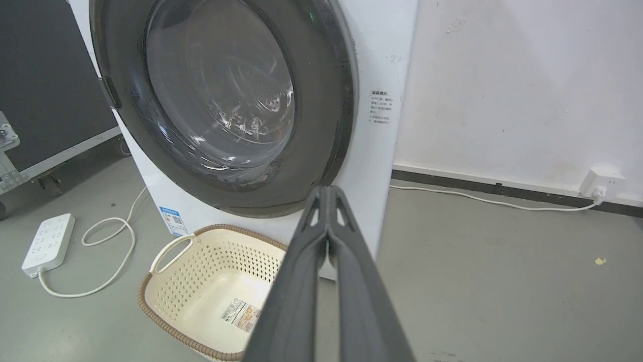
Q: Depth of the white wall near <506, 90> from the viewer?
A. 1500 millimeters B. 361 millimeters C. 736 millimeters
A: C. 736 millimeters
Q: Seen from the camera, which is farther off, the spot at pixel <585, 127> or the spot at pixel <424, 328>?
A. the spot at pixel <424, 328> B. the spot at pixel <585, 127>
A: B. the spot at pixel <585, 127>
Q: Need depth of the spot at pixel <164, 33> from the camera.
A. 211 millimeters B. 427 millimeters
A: B. 427 millimeters
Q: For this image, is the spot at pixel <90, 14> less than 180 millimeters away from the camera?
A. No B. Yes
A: A. No
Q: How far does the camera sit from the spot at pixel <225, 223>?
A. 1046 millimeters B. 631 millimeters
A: B. 631 millimeters
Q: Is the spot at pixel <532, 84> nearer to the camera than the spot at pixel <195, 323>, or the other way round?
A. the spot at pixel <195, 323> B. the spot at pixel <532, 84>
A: A. the spot at pixel <195, 323>
